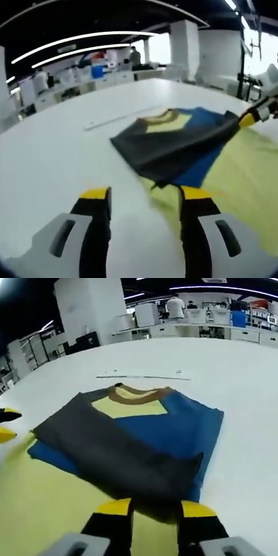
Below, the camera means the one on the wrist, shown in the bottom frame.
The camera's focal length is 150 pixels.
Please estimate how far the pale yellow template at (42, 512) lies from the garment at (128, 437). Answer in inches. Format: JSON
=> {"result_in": 6.2}
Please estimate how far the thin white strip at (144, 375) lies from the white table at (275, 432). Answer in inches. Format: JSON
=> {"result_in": 12.6}
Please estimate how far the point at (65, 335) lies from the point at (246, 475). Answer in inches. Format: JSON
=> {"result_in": 144.2}
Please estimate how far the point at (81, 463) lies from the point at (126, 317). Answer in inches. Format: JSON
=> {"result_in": 103.2}
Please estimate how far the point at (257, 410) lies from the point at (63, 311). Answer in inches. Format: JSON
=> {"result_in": 141.8}
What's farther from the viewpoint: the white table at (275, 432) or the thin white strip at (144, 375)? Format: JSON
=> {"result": "thin white strip"}
